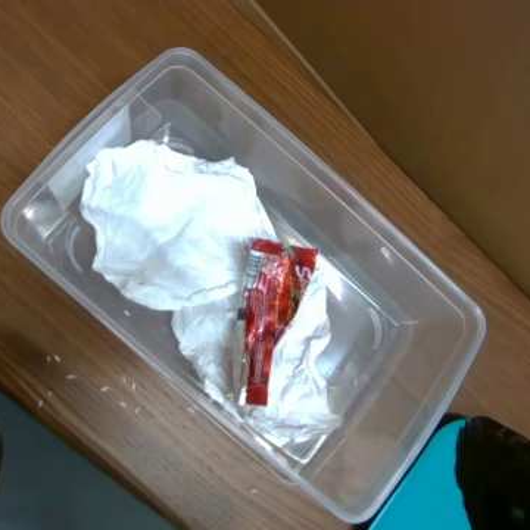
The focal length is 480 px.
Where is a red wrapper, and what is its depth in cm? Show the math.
Position in the image: (280, 265)
Edges: (254, 403), (284, 246)
Span in the image = √((284 − 254)² + (403 − 246)²) = 160 px
Real span ≈ 13.1 cm
Distance from the camera = focal length × real span / span in the image = 480 × 13.1 / 160 = 39.3 cm
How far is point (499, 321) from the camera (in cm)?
48.5
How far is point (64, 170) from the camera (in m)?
0.32
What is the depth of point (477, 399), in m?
0.47
